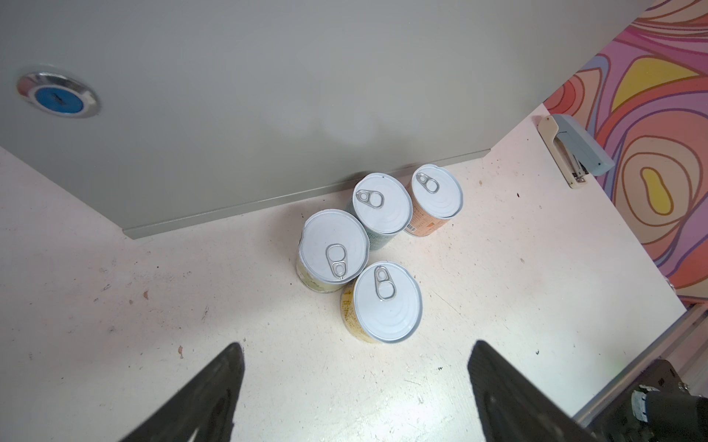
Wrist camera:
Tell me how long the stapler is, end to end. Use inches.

Roughly 5.2 in at its longest.

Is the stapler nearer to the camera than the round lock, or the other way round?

The round lock is nearer the lens.

